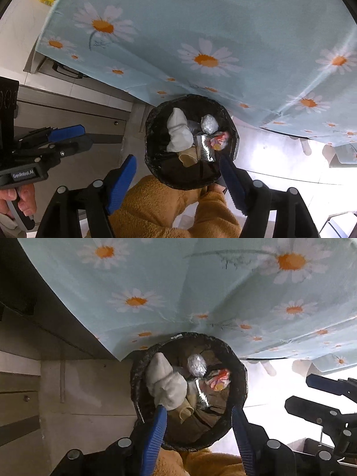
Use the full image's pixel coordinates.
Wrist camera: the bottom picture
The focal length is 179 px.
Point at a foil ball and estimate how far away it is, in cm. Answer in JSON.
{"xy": [196, 364], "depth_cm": 43.0}
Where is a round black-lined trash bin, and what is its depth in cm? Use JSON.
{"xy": [139, 374], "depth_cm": 31.8}
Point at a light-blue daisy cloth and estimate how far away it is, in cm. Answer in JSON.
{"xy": [200, 259], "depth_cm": 11.0}
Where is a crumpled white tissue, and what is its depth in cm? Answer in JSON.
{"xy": [166, 383], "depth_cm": 37.0}
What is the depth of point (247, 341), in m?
0.364
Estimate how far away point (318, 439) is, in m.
1.160
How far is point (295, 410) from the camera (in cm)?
14.1
